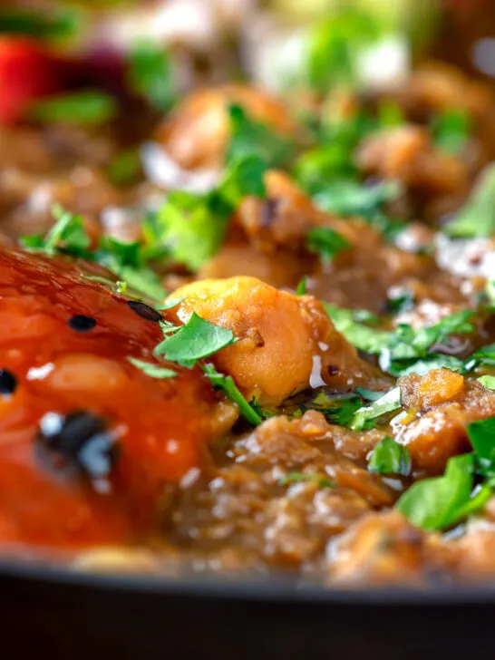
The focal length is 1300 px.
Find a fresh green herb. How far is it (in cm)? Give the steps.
Position in the image: (104, 254)
Edges: (24, 236), (164, 290)
Span in pixels = sqrt((164 - 24)^2 + (290 - 236)^2) = 150 px
Actual span ≈ 1.2 cm
Depth = focal length * actual span / span in pixels = 1300 * 1.2 / 150 = 10.4 cm
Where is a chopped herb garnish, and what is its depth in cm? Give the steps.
Position in the image: (207, 213)
Edges: (169, 249), (262, 161)
Span in pixels = sqrt((262 - 169)^2 + (249 - 161)^2) = 128 px
Actual span ≈ 1.1 cm
Depth = focal length * actual span / span in pixels = 1300 * 1.1 / 128 = 11.2 cm
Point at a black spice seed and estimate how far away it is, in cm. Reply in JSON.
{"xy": [76, 445], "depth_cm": 8.1}
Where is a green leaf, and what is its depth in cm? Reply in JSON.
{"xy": [75, 108], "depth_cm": 14.5}
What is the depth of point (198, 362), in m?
0.09
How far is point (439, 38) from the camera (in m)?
0.18
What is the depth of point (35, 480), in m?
0.08
